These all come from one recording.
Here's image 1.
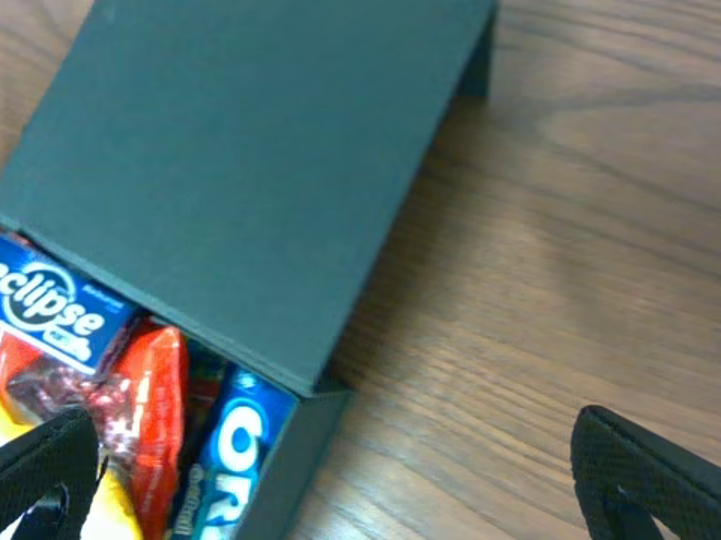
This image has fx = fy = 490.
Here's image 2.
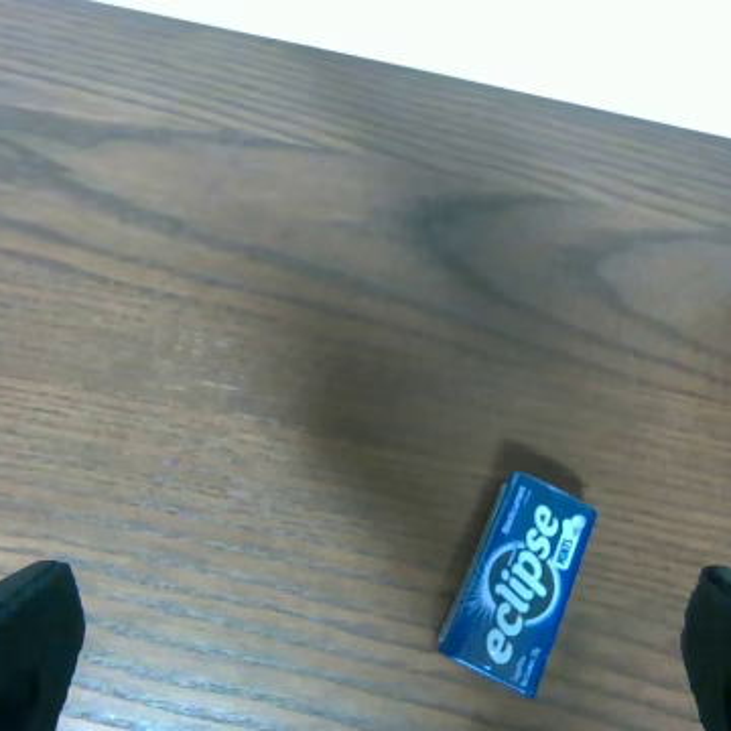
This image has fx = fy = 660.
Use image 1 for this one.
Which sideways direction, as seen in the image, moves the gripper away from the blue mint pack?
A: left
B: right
B
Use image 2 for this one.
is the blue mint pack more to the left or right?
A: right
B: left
A
